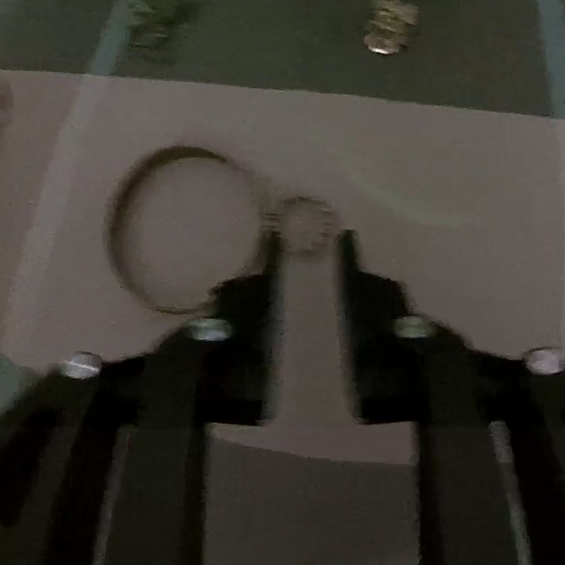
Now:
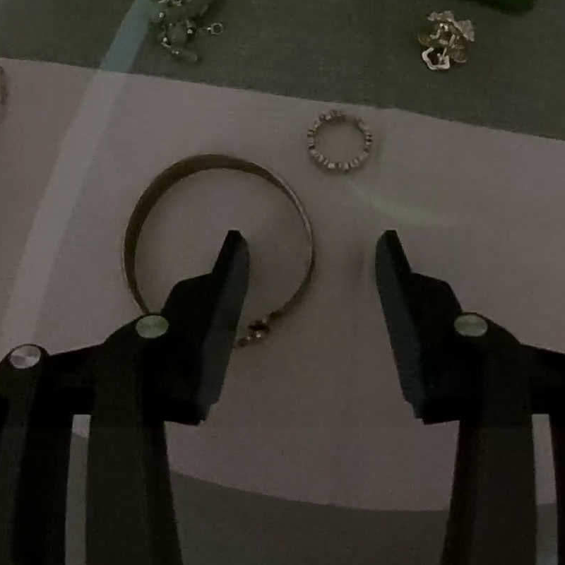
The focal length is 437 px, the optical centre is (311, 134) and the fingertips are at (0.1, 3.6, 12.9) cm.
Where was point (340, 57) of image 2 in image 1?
[298, 48]
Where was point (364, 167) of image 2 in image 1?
[317, 149]
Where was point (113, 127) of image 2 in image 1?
[98, 126]
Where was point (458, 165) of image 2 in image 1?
[404, 144]
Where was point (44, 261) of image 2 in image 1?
[44, 247]
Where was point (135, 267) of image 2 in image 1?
[120, 248]
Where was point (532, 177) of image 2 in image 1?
[477, 152]
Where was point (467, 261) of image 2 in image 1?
[412, 234]
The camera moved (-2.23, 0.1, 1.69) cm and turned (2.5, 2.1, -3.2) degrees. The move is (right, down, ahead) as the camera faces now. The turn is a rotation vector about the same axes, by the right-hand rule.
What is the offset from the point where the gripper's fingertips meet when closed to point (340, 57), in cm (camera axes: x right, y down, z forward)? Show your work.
In image 1: (298, 48)
Lens distortion: small
Without the rotation = (298, 48) rotated by (-2.5, -2.1, 3.2) degrees = (286, 66)
Disparity in x = 286 - 340 = -54 px
Pixels from centre = 286 - 311 = -25 px
Depth = (focal length × move right - pixels from centre × move ahead) / disparity = (437 × (-2.23) - (-25) × 1.69) / (-54) = (-974.51 - (-42.25)) / (-54) = -932.26 / (-54) = 17.3 cm
Right of the camera = (x - centre x) × depth / focal length = (340 - 311) × 17.3 / 437 = 1.1 cm
Down from the camera = (y - centre y) × depth / focal length = (57 - 134) × 17.3 / 437 = -3.0 cm
From the fingertips = (right, down, depth) - fingertips = (1.1, -3.0, 17.3) - (0.1, 3.6, 12.9) = (1.0, -6.6, 4.4) cm
Between the fingers? no
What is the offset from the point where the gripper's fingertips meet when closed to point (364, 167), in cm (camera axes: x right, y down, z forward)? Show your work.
In image 1: (317, 149)
Lens distortion: small
Without the rotation = (317, 149) rotated by (-2.5, -2.1, 3.2) degrees = (300, 168)
Disparity in x = 300 - 364 = -64 px
Pixels from centre = 300 - 311 = -11 px
Depth = (focal length × move right - pixels from centre × move ahead) / disparity = (437 × (-2.23) - (-11) × 1.69) / (-64) = (-974.51 - (-18.59)) / (-64) = -955.92 / (-64) = 14.9 cm
Right of the camera = (x - centre x) × depth / focal length = (364 - 311) × 14.9 / 437 = 1.8 cm
Down from the camera = (y - centre y) × depth / focal length = (167 - 134) × 14.9 / 437 = 1.1 cm
From the fingertips = (right, down, depth) - fingertips = (1.8, 1.1, 14.9) - (0.1, 3.6, 12.9) = (1.7, -2.5, 2.0) cm
Between the fingers? no
